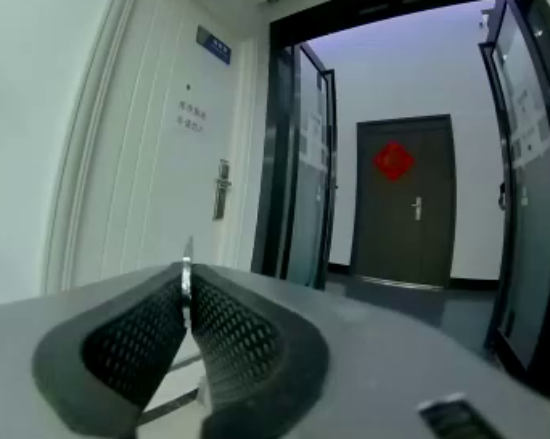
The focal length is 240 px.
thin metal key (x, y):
(187, 274)
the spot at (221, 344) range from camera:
0.098 m
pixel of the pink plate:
not in frame
